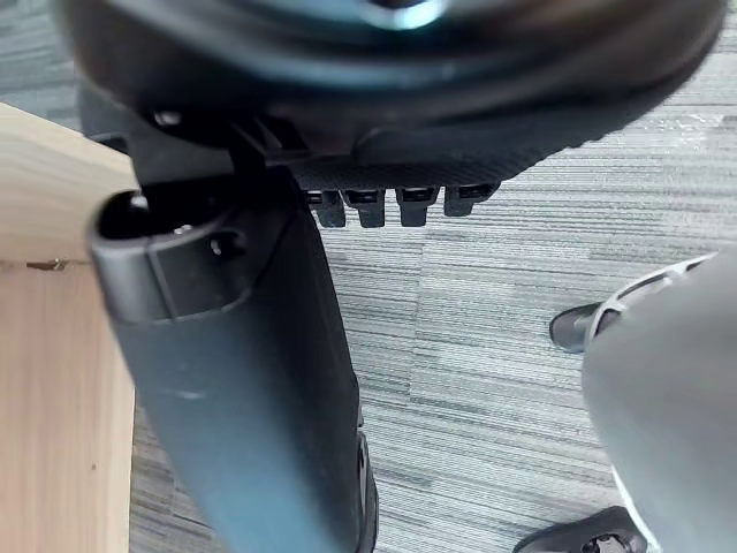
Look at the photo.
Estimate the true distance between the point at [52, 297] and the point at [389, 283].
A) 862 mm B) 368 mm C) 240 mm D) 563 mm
D
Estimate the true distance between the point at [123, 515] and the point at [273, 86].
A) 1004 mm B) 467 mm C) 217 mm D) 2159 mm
A
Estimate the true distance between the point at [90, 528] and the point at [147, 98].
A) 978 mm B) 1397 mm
A
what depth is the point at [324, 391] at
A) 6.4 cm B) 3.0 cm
A
